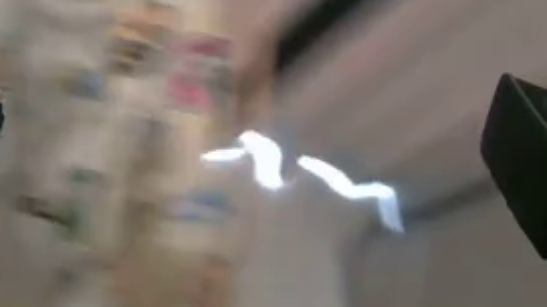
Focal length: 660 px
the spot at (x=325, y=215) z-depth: 1670 mm
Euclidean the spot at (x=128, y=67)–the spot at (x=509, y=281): 1211 mm
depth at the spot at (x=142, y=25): 264 mm
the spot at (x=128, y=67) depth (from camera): 262 mm
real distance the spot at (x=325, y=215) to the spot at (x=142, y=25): 1431 mm
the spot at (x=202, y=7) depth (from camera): 263 mm
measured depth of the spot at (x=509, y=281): 1326 mm
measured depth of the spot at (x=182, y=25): 263 mm
